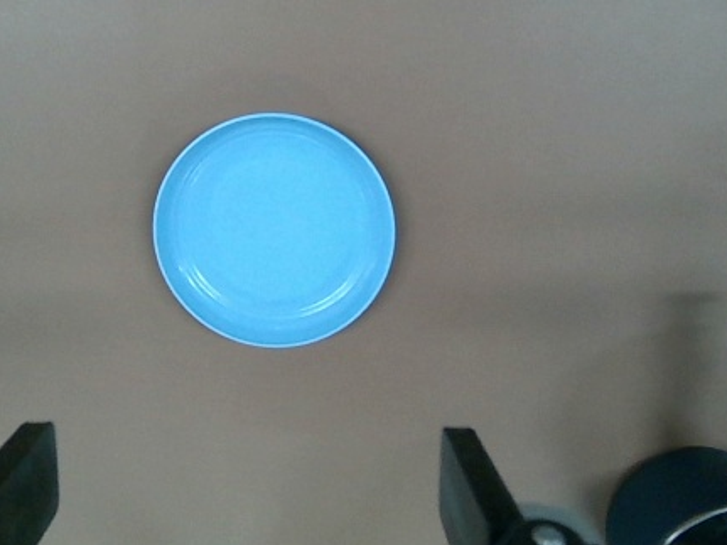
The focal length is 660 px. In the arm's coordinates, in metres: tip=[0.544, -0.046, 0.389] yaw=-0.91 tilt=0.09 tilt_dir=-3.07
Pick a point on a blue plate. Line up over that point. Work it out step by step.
Blue plate: pixel (274, 230)
Spot straight below the gripper: (304, 186)
Gap right in the picture: about -0.026 m
Gap up in the picture: about -0.038 m
Picture right, in the arm's axes = (cos(yaw), sin(yaw)) = (cos(-0.91), sin(-0.91)) = (0.614, -0.790)
Picture up, in the arm's axes = (-sin(yaw), cos(yaw)) = (0.790, 0.614)
Move = gap right * picture right + gap up * picture up = -0.026 * (0.614, -0.790) + (-0.038) * (0.790, 0.614) = (-0.046, -0.003) m
New position = tip + move = (0.544, -0.046) + (-0.046, -0.003) = (0.498, -0.049) m
Length of the move = sqrt((-0.046)^2 + (-0.003)^2) = 0.046 m
Already lined up (within 0.02 m)? 0.046 >= 0.02, so no
